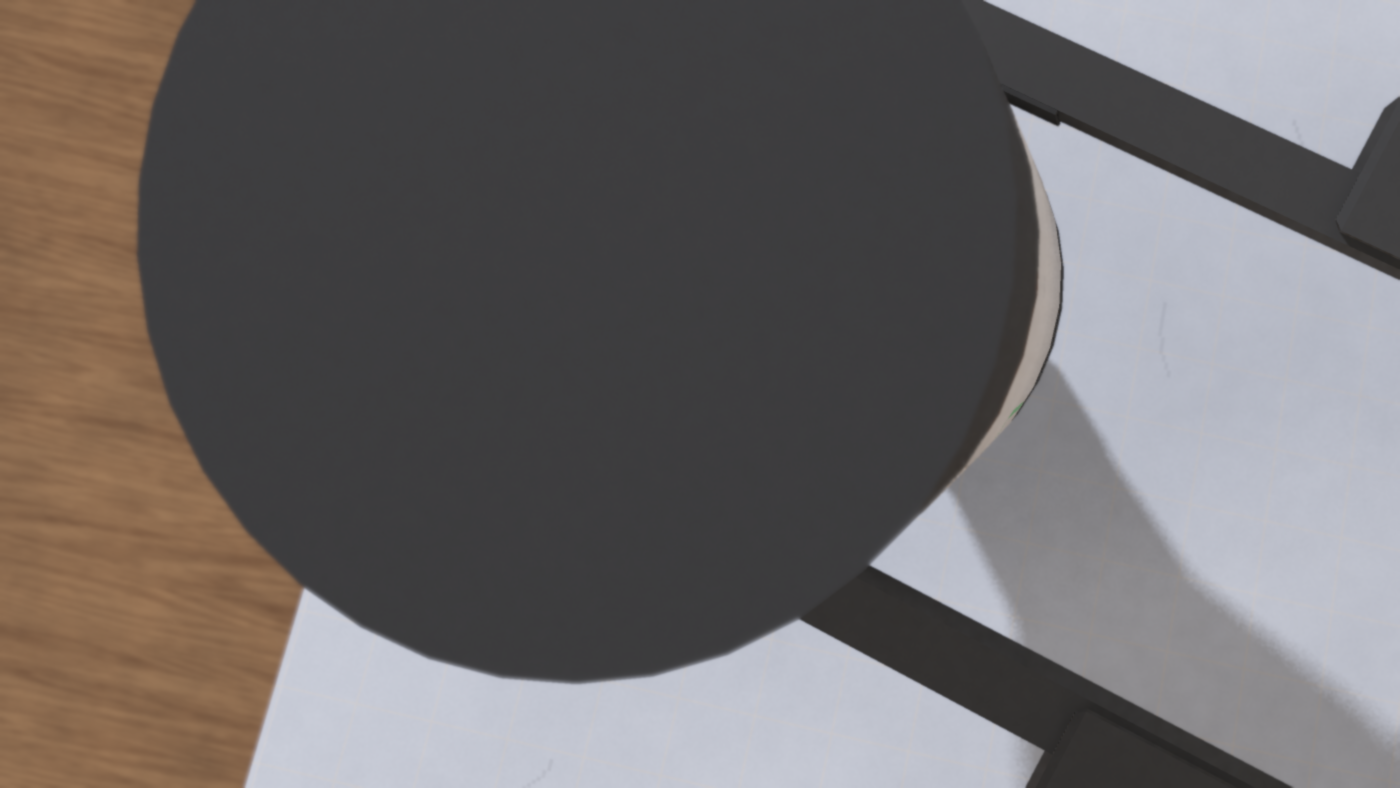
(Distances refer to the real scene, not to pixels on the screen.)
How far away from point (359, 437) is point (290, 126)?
22 millimetres

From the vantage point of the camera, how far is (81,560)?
1.185 meters

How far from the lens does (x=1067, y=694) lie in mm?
222

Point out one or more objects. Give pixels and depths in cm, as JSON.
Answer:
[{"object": "bottle", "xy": [588, 305], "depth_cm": 12.0}]

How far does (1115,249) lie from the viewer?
375mm

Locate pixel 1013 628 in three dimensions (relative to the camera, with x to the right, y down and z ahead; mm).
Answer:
(60, 45, 352)

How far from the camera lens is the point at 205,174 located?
0.413 feet

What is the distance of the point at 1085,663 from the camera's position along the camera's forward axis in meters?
0.350

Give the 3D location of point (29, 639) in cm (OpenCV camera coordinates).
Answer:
(-42.6, 15.6, 117.0)

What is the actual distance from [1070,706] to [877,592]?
0.088 ft

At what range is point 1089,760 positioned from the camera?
0.721ft

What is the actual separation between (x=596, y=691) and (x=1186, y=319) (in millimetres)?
139

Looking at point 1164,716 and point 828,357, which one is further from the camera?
point 1164,716

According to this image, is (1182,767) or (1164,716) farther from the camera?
(1164,716)

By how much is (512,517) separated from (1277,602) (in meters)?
0.265

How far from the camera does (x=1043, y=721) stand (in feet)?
0.732

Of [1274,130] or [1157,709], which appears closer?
[1157,709]

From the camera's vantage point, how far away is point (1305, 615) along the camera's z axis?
353 mm
